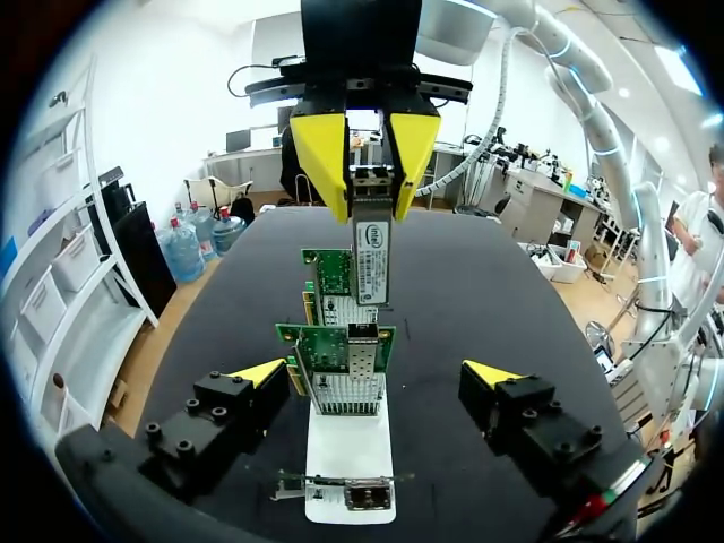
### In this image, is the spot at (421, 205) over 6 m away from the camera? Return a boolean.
false

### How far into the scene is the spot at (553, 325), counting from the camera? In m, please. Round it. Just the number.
0.3

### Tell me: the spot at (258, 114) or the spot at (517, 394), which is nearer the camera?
spot at (517, 394)

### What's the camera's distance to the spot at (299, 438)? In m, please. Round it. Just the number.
0.2

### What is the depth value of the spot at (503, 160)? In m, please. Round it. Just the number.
1.7

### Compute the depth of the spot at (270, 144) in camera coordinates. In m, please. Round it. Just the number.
2.1

